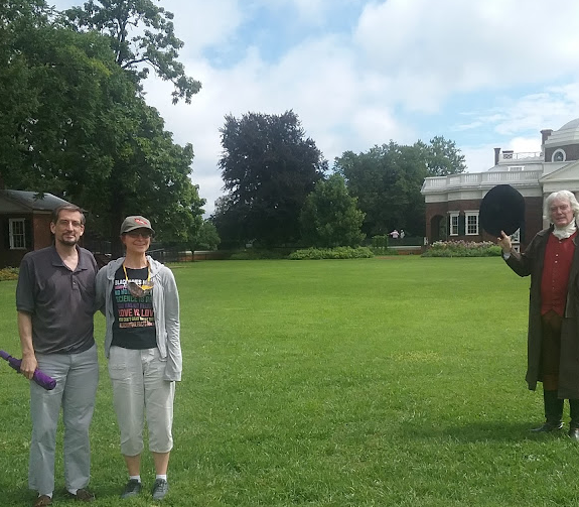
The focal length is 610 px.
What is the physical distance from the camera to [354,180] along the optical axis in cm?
7329

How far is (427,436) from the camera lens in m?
5.40

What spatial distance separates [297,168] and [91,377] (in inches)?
2086

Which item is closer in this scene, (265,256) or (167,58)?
(167,58)

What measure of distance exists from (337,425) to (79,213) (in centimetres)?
310

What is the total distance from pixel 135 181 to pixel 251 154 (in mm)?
24974

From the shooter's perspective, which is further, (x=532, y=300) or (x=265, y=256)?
(x=265, y=256)

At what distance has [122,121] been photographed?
27.1 metres

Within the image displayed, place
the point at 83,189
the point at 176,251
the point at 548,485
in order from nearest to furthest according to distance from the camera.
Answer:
the point at 548,485 < the point at 83,189 < the point at 176,251

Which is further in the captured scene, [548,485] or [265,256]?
[265,256]

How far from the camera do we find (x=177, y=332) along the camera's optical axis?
418 centimetres

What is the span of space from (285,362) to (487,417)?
3255 mm

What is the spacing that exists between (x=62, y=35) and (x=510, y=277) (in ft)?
65.4

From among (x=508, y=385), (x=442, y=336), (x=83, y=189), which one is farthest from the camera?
(x=83, y=189)

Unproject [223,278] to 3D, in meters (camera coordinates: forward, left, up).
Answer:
(25.47, 2.76, -1.05)

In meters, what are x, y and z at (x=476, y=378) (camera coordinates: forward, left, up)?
(7.43, -2.29, -1.52)

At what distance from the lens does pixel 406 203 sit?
6711 cm

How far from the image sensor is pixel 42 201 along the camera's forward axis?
3211 cm

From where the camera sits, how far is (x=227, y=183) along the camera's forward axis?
188 feet

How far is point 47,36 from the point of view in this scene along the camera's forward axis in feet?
80.1

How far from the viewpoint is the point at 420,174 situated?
6963cm

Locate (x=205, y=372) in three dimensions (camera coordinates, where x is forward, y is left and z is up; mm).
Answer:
(8089, 1100, -1565)

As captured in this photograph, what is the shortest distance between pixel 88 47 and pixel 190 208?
14.1 metres
